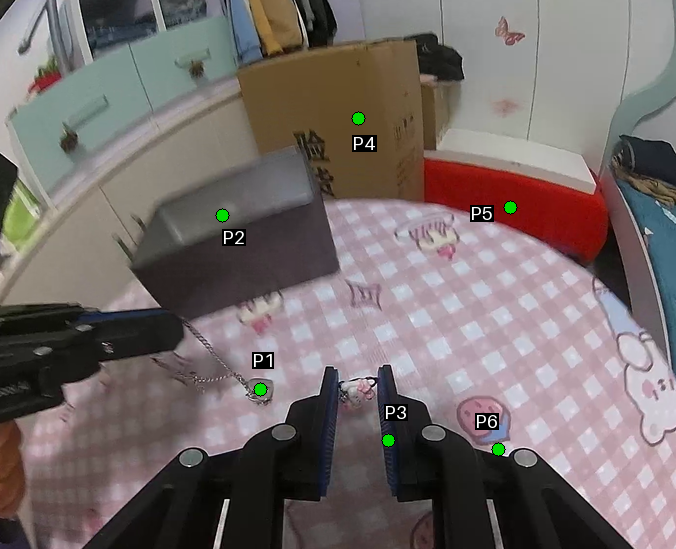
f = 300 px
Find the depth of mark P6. It's about 118 millimetres away.
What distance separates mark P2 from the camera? 268 millimetres.
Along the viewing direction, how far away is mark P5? Depth: 992 millimetres.
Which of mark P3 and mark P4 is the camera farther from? The farther one is mark P4.
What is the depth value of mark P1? Roughly 171 millimetres from the viewpoint.
